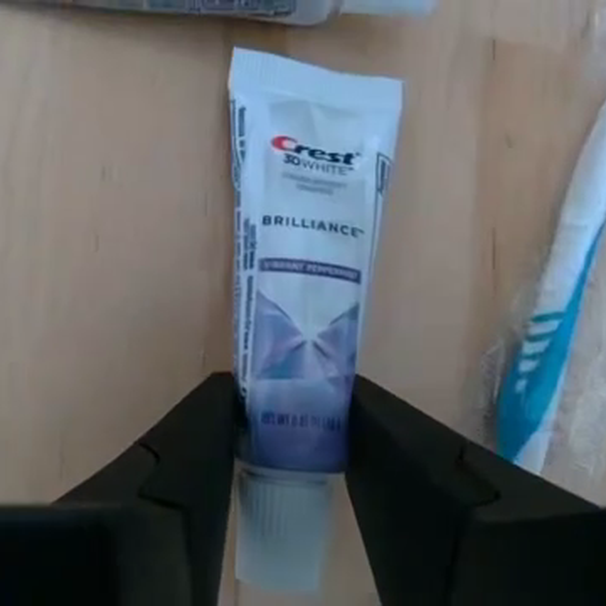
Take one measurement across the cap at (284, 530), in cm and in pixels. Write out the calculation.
Physical span ≈ 1.7 cm
Edge pixels: (238, 529), (329, 531)
Apparent span = √((329 - 238)² + (531 - 529)²) = 91 px
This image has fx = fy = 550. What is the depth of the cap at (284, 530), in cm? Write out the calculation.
Depth = focal length × physical span / apparent span = 550 × 1.7 / 91 = 10.3 cm
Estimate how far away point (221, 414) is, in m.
0.09
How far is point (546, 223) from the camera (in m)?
0.12
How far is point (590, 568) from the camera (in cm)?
4.0
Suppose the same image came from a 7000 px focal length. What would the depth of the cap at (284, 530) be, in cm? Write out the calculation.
Depth = focal length × physical span / apparent span = 7000 × 1.7 / 91 = 130.8 cm
